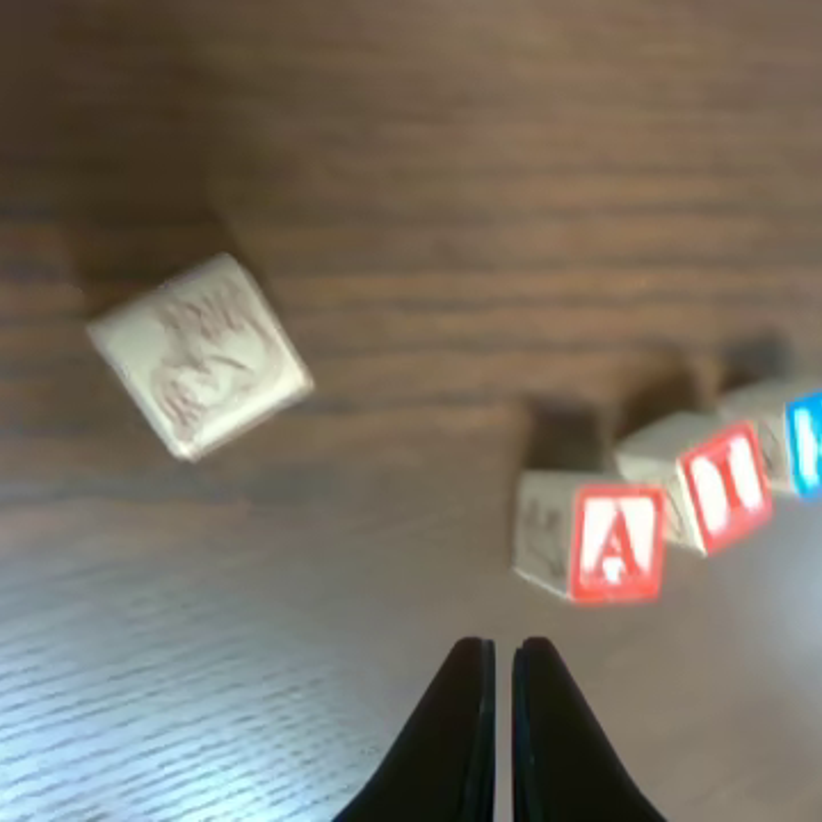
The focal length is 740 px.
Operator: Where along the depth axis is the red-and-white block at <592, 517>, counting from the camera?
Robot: ~19 centimeters
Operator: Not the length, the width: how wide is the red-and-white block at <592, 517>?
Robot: ~4 centimeters
